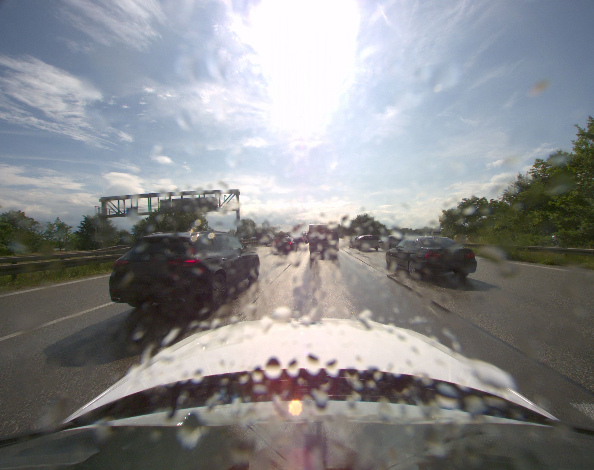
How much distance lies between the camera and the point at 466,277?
7.26 meters

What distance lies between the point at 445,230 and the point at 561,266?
75.0 feet

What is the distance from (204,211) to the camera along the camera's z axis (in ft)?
98.9

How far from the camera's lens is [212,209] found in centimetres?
3069

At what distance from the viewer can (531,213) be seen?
16709 millimetres

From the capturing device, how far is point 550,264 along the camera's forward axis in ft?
33.8

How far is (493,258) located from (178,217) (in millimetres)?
57835

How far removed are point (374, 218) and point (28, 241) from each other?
81.4 metres

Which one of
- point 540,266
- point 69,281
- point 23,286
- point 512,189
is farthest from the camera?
point 512,189

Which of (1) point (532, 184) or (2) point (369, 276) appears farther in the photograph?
(1) point (532, 184)

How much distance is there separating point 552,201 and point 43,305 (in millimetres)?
26368

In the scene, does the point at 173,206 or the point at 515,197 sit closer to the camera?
the point at 515,197

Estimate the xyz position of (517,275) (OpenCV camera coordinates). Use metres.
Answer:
(7.53, 1.43, 7.75)

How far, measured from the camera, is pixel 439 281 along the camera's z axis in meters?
6.86

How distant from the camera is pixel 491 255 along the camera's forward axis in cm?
1474

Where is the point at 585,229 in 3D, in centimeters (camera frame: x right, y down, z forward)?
(1597, -25, 1250)

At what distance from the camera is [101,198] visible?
32188 millimetres

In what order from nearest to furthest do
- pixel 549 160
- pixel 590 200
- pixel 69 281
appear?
1. pixel 69 281
2. pixel 590 200
3. pixel 549 160

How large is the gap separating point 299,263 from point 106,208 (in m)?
34.7

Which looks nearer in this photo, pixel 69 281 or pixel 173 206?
pixel 69 281

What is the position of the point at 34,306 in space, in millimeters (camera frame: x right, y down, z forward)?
(-6021, 1627, 5015)

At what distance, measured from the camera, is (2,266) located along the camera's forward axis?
26.0 ft

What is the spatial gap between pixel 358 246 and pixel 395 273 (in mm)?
15023
